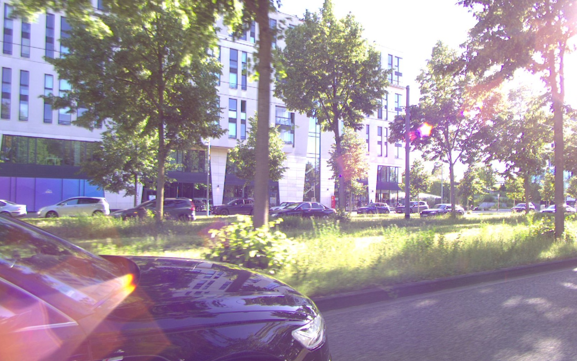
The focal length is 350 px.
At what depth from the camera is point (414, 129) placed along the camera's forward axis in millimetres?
22163

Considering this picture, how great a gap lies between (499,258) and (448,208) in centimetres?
1928

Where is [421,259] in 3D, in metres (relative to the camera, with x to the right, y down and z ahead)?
(2.57, 1.45, 6.60)

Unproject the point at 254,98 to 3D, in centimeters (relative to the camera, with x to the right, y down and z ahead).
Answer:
(-54, -126, 571)

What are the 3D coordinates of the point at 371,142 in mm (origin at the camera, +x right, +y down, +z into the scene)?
(12954, -5703, 54097)

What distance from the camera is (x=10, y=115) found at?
3342cm

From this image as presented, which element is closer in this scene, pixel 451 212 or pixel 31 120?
pixel 451 212

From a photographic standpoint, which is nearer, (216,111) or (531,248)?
(531,248)

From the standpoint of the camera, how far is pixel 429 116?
75.5 ft

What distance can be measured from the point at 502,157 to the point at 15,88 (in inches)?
1804

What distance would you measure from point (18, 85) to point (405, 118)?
34.9m

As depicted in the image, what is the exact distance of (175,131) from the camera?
15.7 meters

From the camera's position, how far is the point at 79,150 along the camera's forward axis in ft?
118

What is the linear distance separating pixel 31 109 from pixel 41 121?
51.5 inches

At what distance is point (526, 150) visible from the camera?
2752cm

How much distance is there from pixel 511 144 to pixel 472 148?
3.98 m

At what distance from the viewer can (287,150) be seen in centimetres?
4696

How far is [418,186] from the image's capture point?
3998 cm

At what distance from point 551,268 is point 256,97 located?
6.99 metres

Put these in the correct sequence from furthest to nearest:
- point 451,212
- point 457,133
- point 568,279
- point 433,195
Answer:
point 433,195, point 457,133, point 451,212, point 568,279

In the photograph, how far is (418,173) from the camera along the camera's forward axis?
3886cm

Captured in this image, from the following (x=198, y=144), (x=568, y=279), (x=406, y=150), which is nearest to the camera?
(x=568, y=279)

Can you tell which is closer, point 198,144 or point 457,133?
point 198,144
